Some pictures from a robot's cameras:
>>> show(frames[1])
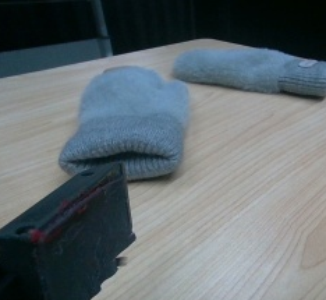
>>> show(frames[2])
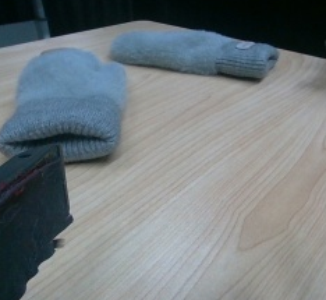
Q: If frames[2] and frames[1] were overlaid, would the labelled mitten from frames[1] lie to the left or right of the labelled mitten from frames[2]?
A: right
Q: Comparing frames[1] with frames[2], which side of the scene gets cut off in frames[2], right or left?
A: left
